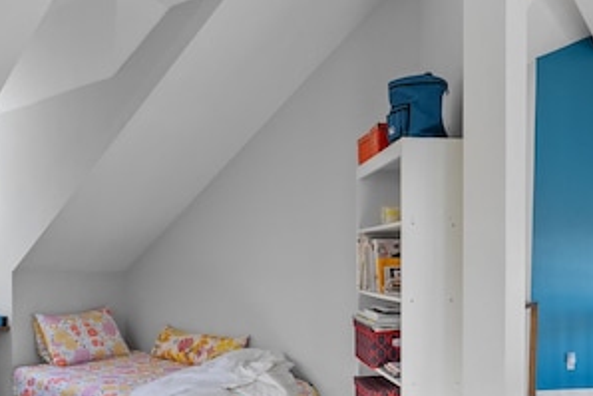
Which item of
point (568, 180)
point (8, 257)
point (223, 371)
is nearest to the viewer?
point (223, 371)

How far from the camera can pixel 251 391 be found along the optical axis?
339 cm

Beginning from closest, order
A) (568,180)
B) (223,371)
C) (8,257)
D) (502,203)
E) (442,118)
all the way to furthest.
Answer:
(502,203) < (442,118) < (223,371) < (8,257) < (568,180)

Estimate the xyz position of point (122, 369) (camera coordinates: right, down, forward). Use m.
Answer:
(-1.11, 1.10, 4.06)

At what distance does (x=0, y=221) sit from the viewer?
171 inches

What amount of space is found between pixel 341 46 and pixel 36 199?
2.08m

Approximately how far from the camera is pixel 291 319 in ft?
12.9

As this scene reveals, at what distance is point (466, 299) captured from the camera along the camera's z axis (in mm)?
2420

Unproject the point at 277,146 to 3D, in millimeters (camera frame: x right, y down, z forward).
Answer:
(-118, -308, 4106)

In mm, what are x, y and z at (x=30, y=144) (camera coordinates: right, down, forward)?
(-1678, -326, 4172)

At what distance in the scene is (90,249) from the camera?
447 cm

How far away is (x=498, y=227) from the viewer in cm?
236

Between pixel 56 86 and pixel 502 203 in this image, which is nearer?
pixel 502 203

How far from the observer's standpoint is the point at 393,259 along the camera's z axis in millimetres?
3049

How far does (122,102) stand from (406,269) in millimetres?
1865

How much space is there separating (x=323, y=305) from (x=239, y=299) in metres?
0.71

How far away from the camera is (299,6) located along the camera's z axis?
348 cm

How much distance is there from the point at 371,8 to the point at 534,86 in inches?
86.5

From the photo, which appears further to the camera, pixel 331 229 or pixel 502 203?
pixel 331 229

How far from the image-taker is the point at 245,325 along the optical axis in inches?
165

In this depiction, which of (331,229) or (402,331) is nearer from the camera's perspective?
(402,331)

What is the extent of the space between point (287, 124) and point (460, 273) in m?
1.78

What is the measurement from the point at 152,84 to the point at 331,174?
1111mm
